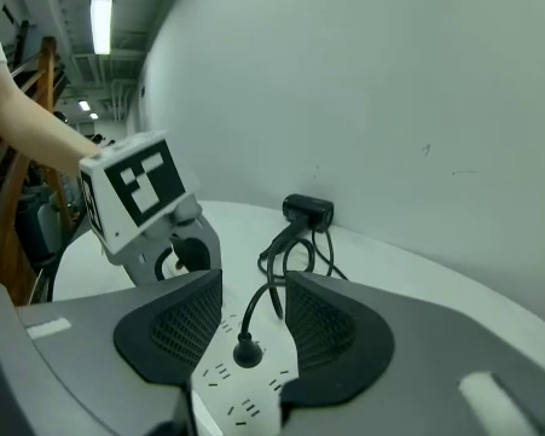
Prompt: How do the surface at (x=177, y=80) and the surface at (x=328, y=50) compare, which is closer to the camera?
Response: surface at (x=328, y=50)

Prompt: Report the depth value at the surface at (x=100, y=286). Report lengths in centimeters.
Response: 24.1

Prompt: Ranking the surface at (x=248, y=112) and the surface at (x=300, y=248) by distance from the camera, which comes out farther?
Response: surface at (x=248, y=112)

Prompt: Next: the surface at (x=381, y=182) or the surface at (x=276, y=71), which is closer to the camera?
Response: surface at (x=381, y=182)

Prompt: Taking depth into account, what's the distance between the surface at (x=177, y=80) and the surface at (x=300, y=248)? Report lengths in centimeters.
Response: 139.4

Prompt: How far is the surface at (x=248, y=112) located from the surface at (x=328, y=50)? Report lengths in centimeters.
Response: 34.1

